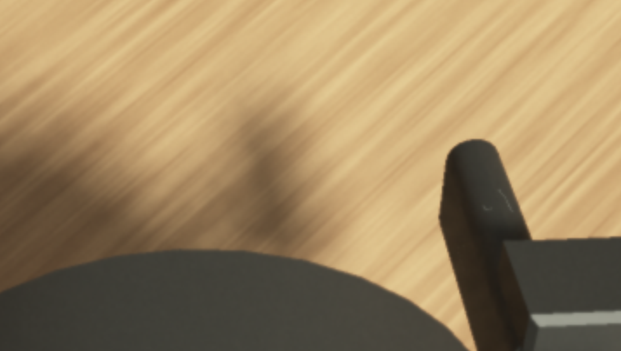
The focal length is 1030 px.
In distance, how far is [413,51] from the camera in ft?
0.920

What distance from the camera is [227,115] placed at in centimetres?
26.7

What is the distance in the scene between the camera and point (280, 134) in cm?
26.9

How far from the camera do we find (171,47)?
0.267 m
